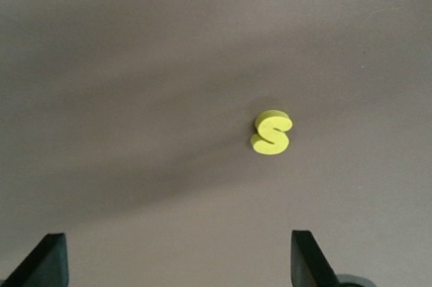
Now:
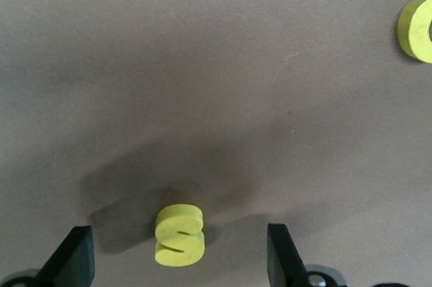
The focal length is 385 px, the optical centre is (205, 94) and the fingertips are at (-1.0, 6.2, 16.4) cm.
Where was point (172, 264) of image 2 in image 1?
[264, 152]
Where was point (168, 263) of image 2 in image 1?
[262, 151]
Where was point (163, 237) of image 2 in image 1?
[263, 131]
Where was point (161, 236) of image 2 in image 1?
[261, 130]
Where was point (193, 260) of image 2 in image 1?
[279, 151]
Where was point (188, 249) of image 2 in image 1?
[277, 142]
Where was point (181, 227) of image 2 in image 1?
[277, 125]
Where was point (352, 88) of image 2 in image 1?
[408, 41]
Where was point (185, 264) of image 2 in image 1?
[273, 153]
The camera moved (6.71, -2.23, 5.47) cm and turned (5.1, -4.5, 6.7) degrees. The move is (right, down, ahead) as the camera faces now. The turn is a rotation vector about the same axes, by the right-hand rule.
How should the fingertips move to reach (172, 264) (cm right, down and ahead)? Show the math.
In image 1: (264, 152)
Lens distortion: small
With the camera's turn undone = (264, 152) rotated by (-5.1, 4.5, -6.7) degrees = (305, 179)
Parallax in x = 305 − 172 = 133 px
Pixels from centre = 305 − 205 = 100 px
Depth = (focal length × move right − pixels from centre × move ahead) / parallax = (385 × 6.71 − 100 × 5.47) / 133 = (2583.35 − 547) / 133 = 2036.35 / 133 = 15.3 cm
Right of the camera = (x − centre x) × depth / focal length = (172 − 205) × 15.3 / 385 = -1.3 cm
Down from the camera = (y − centre y) × depth / focal length = (264 − 94) × 15.3 / 385 = 6.8 cm
From the fingertips = (right, down, depth) − fingertips = (-1.3, 6.8, 15.3) − (-1.0, 6.2, 16.4) = (-0.3, 0.6, -1.1) cm
Is that point where the fingertips would close? yes
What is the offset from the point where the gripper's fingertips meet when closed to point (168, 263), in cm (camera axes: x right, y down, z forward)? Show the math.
In image 1: (262, 151)
Lens distortion: small
With the camera's turn undone = (262, 151) rotated by (-5.1, 4.5, -6.7) degrees = (303, 179)
Parallax in x = 303 − 168 = 135 px
Pixels from centre = 303 − 205 = 98 px
Depth = (focal length × move right − pixels from centre × move ahead) / parallax = (385 × 6.71 − 98 × 5.47) / 135 = (2583.35 − 536.06) / 135 = 2047.29 / 135 = 15.2 cm
Right of the camera = (x − centre x) × depth / focal length = (168 − 205) × 15.2 / 385 = -1.5 cm
Down from the camera = (y − centre y) × depth / focal length = (263 − 94) × 15.2 / 385 = 6.7 cm
From the fingertips = (right, down, depth) − fingertips = (-1.5, 6.7, 15.2) − (-1.0, 6.2, 16.4) = (-0.5, 0.5, -1.2) cm
Is that point where the fingertips would close? yes
